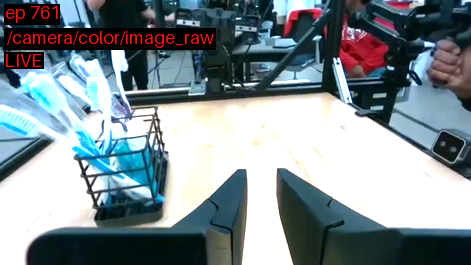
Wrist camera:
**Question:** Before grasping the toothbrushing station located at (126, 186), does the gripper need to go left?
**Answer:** Yep

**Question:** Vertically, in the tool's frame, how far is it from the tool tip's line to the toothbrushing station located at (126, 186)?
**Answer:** 9.6 centimetres down

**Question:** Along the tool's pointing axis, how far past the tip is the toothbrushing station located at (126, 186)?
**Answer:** 14.3 centimetres

